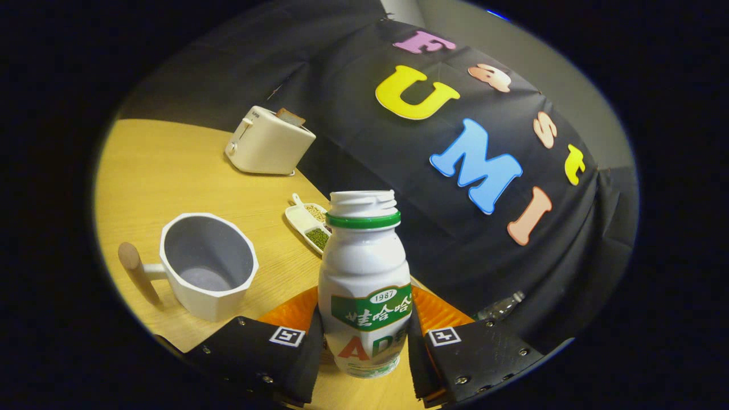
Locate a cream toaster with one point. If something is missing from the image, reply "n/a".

column 268, row 142

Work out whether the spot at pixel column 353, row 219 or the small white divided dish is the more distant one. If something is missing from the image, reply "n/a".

The small white divided dish.

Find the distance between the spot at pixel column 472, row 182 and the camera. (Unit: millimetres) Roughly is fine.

638 millimeters.

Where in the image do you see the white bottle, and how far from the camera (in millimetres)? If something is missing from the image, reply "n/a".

column 364, row 285, 82 millimeters

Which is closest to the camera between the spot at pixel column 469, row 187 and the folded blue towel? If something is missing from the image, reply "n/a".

n/a

